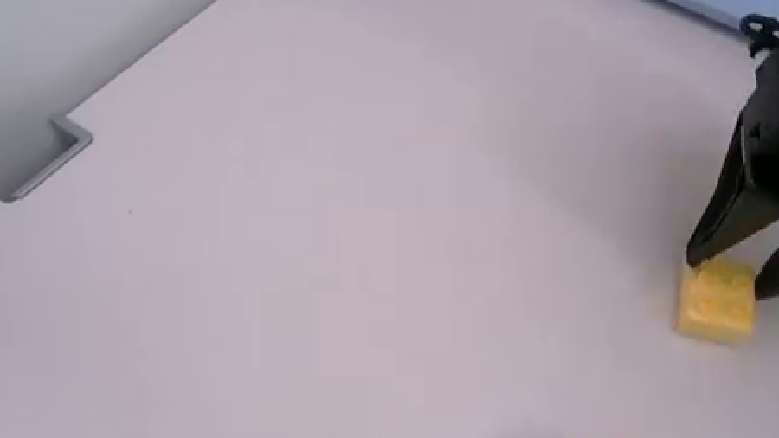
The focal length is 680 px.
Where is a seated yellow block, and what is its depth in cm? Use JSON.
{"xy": [717, 289], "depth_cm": 34.4}
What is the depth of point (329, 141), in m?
0.419
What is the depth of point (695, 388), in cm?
33.8
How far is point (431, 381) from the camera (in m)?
0.339
